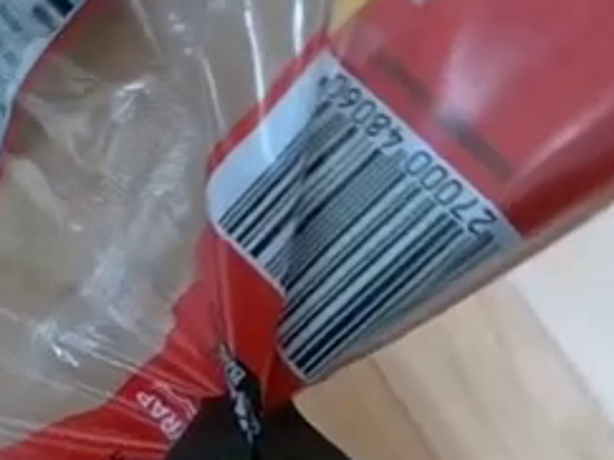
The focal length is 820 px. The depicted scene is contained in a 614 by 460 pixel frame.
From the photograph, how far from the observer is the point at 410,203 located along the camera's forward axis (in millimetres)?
109

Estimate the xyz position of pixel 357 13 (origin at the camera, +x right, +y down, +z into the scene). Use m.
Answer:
(0.006, -0.029, 0.115)

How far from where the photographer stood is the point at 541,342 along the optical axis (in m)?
0.292

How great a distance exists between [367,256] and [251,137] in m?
0.023

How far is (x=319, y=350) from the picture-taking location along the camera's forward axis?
0.112 metres

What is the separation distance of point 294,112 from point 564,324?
0.203 metres

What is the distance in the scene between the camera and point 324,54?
0.116 meters

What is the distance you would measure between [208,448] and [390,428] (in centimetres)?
21.6

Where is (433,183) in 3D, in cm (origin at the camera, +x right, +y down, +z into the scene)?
(1.5, -0.6, 10.8)

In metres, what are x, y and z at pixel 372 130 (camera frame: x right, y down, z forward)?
(0.008, -0.013, 0.111)

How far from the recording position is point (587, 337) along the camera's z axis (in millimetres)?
290

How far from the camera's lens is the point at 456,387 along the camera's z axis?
0.961 feet

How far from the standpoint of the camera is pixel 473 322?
0.299m

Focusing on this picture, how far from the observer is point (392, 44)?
113 mm

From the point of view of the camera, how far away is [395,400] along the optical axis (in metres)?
0.296

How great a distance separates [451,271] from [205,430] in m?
0.038
